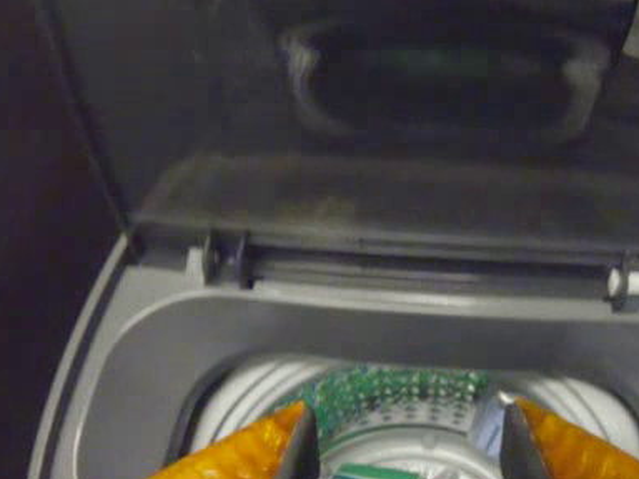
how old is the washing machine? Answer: i can't tell its age from a photo.
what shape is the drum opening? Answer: round
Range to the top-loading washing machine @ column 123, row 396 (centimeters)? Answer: 26.0 cm
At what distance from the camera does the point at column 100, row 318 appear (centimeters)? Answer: 29.4 cm
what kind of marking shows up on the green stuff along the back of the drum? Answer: small light speckles
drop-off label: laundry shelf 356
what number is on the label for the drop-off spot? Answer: the label says laundry shelf 356.
